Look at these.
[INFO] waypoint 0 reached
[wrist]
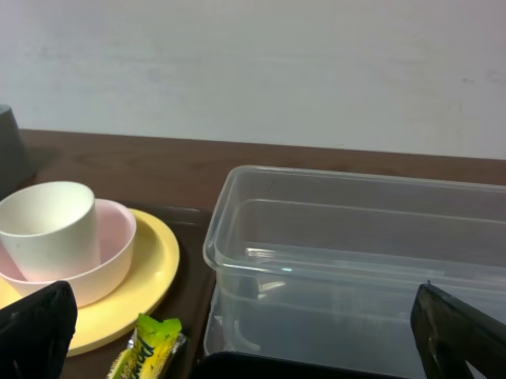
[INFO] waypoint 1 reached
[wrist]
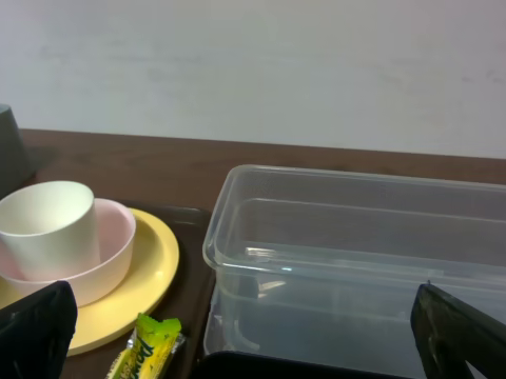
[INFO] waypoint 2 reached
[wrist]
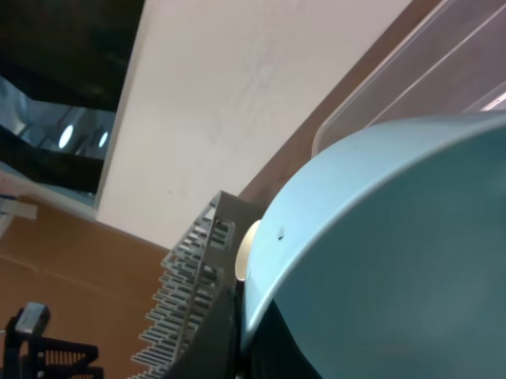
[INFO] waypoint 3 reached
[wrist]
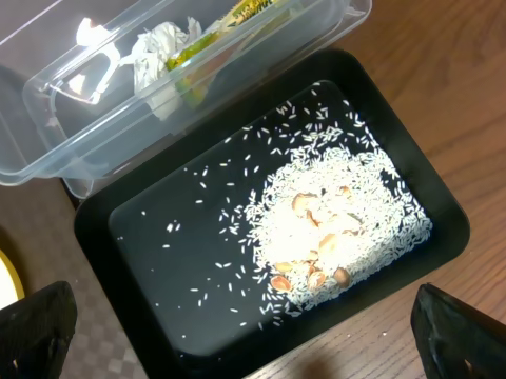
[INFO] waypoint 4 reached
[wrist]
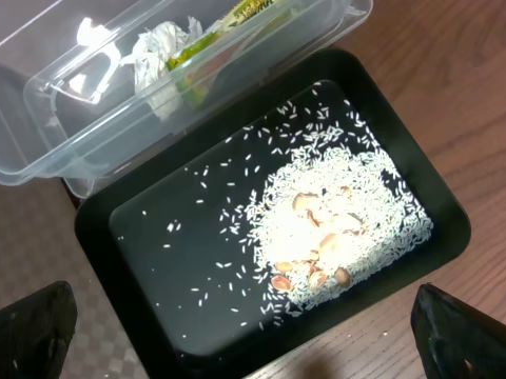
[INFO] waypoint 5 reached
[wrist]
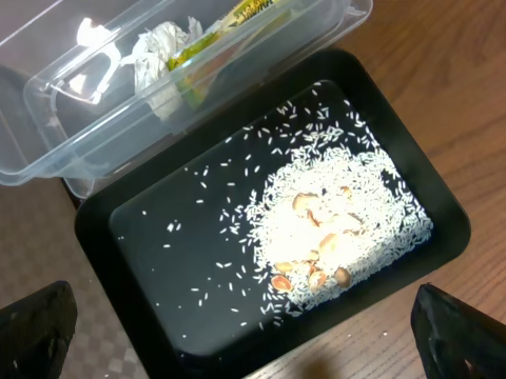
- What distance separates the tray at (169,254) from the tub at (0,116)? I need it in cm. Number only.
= 18.2
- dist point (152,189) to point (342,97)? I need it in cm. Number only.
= 19.2
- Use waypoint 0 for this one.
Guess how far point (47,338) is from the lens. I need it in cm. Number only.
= 8.1
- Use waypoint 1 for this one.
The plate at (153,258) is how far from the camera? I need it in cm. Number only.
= 33.9
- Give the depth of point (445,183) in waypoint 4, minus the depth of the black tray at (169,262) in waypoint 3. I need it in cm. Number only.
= -4.2
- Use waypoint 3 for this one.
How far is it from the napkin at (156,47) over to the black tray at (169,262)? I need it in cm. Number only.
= 19.1
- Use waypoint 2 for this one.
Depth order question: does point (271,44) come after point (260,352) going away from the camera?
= Yes.
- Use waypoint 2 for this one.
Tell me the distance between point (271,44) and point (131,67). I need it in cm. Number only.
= 29.5
